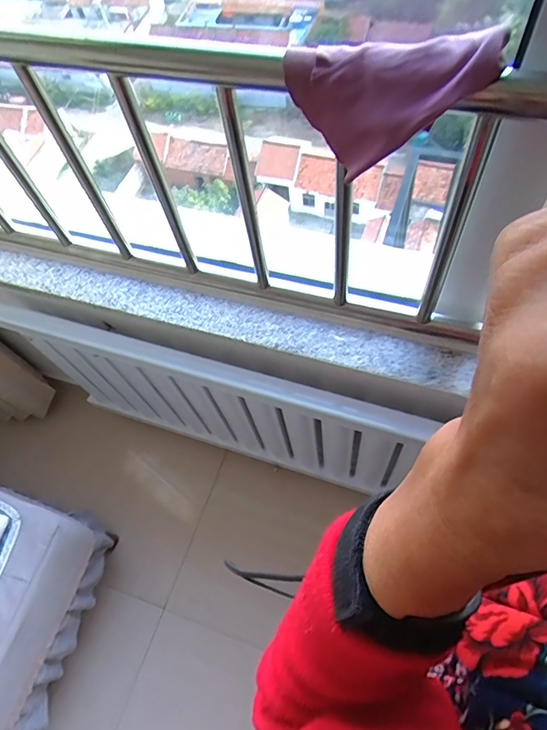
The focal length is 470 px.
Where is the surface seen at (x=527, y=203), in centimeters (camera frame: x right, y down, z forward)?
(32.5, -20.7, 59.9)

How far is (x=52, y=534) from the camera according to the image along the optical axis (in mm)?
1047

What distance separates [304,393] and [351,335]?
0.444ft

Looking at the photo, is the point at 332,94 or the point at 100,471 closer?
the point at 332,94

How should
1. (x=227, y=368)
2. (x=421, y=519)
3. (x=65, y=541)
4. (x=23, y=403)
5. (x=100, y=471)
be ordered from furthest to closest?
(x=100, y=471)
(x=23, y=403)
(x=65, y=541)
(x=227, y=368)
(x=421, y=519)

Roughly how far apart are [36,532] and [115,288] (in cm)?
56.6

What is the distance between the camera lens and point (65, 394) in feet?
5.706

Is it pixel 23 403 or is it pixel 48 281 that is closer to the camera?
pixel 48 281

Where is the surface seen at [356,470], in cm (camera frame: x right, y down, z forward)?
(22.7, 28.5, 127.5)

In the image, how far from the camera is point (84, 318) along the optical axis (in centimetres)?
105.6

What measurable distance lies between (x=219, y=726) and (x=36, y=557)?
0.700m

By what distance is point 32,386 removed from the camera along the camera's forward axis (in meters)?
1.524

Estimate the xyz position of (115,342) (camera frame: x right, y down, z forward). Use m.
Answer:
(-0.329, -0.047, 0.977)

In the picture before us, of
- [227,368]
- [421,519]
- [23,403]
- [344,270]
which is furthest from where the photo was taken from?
[23,403]

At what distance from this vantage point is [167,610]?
50.31 inches

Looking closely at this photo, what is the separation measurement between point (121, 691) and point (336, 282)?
4.094 feet

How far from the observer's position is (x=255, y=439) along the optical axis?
1274 millimetres

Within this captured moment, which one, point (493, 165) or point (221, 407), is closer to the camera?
point (493, 165)

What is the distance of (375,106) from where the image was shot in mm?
428

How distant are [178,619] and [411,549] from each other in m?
1.334

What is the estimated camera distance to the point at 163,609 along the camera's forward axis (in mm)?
1280

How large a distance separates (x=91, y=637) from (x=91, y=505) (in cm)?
85.3

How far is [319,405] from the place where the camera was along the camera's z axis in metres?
0.852
